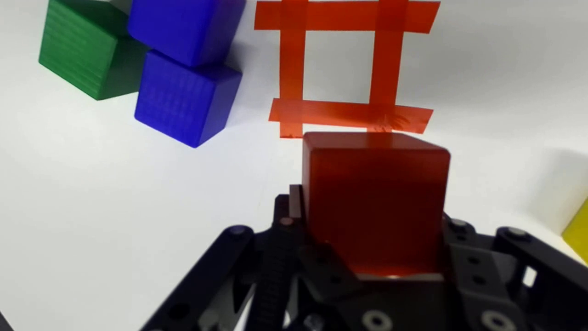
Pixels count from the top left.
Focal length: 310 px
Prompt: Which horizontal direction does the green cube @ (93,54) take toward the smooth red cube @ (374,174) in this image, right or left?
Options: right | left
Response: right

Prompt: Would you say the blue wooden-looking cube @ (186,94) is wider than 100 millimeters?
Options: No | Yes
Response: No

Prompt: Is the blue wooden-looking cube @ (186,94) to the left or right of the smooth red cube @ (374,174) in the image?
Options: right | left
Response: left

